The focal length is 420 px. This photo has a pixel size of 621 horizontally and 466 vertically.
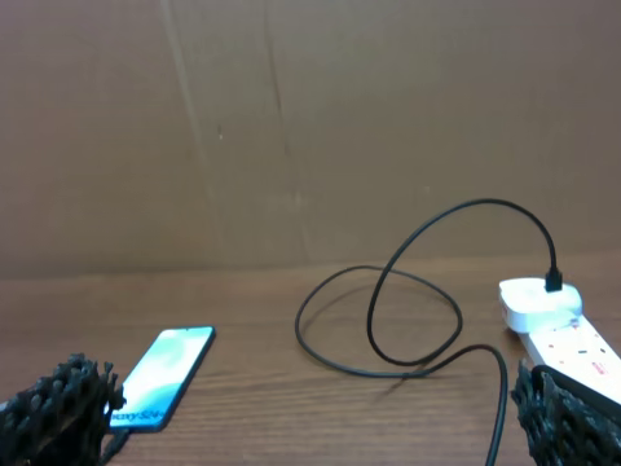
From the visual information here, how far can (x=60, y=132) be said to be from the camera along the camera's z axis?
0.70 m

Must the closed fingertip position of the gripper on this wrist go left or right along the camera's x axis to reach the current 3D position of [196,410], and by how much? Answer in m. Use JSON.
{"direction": "left", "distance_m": 0.115}

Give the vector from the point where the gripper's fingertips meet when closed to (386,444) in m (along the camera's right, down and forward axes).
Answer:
(0.060, 0.138, 0.246)

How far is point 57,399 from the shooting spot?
7.6 centimetres

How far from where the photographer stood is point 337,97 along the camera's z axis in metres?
0.58

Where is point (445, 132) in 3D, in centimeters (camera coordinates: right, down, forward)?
(18.3, -13.6, 56.2)

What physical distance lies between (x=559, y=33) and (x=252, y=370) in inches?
20.87

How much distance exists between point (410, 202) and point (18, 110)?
0.66m

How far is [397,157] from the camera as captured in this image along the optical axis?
0.59 m

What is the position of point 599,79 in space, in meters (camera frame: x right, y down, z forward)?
(0.353, -0.187, 0.496)

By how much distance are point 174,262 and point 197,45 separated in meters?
0.36

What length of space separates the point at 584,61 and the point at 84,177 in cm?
76.1

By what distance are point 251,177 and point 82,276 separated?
41.2 cm

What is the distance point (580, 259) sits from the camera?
1.824 ft

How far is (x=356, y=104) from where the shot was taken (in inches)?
22.59

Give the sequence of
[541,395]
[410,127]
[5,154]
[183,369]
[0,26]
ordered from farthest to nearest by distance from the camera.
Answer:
1. [5,154]
2. [0,26]
3. [410,127]
4. [183,369]
5. [541,395]

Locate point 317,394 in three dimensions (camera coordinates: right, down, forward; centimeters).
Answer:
(0.7, 15.7, 40.8)

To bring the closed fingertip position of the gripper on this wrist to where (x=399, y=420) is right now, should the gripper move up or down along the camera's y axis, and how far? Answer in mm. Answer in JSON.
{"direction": "down", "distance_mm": 128}

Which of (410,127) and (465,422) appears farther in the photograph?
(410,127)

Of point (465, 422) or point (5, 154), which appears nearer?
point (465, 422)

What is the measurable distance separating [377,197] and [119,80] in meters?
0.43

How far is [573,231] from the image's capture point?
0.57 m

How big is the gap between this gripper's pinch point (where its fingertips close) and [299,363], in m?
0.38

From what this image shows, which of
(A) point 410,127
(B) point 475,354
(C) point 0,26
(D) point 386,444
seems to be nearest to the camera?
(D) point 386,444

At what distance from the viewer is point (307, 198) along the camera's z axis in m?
0.65

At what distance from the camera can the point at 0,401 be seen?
485 mm

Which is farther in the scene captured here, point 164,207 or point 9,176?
point 9,176
